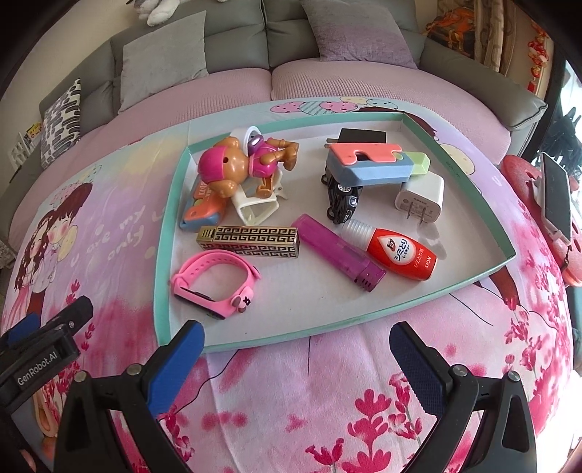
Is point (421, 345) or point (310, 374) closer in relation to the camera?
point (421, 345)

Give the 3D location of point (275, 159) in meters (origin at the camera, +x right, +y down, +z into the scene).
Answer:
(-0.015, -0.072, 0.154)

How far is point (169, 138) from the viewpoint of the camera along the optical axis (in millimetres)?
306

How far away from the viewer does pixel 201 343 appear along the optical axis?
0.101 meters

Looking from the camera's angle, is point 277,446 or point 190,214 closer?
point 277,446

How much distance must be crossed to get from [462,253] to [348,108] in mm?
281

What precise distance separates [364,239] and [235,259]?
9.5 centimetres

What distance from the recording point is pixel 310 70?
1.530 feet

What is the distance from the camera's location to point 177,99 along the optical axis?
1.487 ft

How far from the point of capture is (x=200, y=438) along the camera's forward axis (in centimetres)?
10.6

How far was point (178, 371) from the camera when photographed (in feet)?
0.251

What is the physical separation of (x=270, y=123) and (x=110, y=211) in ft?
0.821

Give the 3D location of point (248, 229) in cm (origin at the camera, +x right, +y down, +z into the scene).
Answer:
(-3.5, -2.1, 16.4)

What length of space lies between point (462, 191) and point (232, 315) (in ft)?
0.814

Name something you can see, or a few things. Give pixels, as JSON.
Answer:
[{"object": "tray", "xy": [501, 250]}]

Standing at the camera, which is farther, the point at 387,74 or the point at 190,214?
the point at 387,74

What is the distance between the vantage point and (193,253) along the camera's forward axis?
0.182 metres

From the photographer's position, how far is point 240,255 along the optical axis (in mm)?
176
